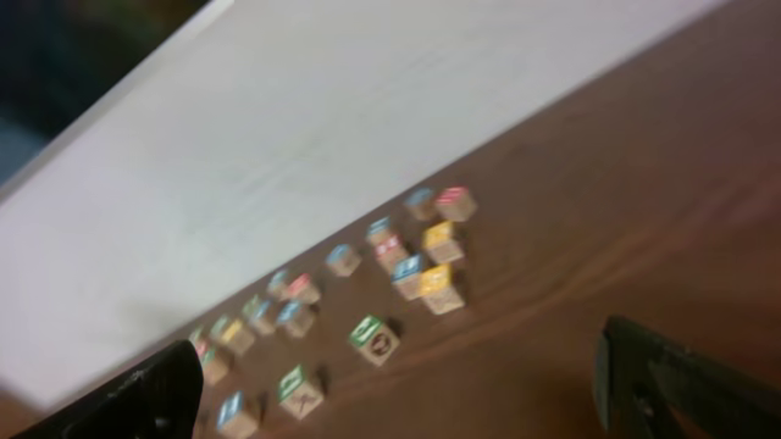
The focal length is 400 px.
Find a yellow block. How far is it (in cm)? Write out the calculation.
Pixel: (435, 281)
Edges: (421, 285), (449, 274)
Apparent size = sqrt((449 - 421)**2 + (285 - 274)**2) = 30 px
Actual size ~ 2.9 cm
Distance from the camera = focal length * actual size / apparent size = 400 * 2.9 / 30 = 38.7 cm
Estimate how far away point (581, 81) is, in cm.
54.3
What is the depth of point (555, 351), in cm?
27.1
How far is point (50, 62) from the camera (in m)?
0.63
